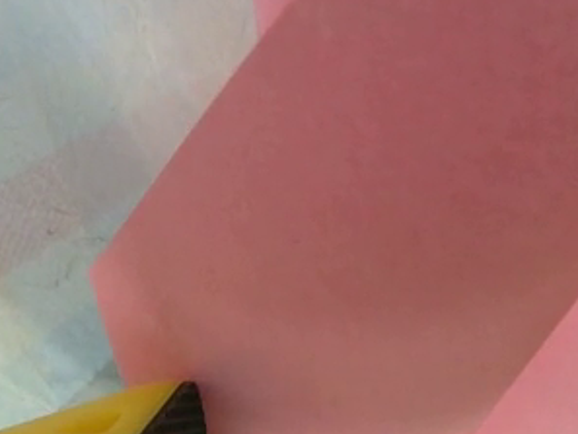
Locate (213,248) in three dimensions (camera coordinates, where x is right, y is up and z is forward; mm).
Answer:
(-8, -3, 84)

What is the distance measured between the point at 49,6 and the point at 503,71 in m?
0.093

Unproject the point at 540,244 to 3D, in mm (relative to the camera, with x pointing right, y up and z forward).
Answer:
(24, -3, 70)

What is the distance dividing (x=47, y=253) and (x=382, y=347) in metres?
0.126

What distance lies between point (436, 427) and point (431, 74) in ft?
0.143

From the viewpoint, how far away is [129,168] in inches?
5.57

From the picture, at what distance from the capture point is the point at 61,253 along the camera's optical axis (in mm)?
184

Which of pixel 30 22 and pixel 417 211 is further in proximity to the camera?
pixel 30 22

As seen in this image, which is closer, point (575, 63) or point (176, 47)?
point (575, 63)

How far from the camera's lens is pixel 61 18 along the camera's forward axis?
0.430ft

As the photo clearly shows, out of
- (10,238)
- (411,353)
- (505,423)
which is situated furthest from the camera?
(10,238)

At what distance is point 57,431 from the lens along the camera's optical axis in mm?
84

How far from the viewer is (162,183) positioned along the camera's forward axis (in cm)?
8.3

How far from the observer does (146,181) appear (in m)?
0.140

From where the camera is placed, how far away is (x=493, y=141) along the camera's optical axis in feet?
0.216

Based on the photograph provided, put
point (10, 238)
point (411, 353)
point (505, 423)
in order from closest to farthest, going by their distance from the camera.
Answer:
1. point (411, 353)
2. point (505, 423)
3. point (10, 238)

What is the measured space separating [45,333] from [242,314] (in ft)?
0.486

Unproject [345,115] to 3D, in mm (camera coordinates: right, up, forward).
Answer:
(5, 9, 69)

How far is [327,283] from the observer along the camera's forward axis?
0.262 feet

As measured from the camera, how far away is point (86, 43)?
12.9 cm

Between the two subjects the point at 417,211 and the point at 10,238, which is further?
the point at 10,238

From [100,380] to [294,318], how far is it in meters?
0.139
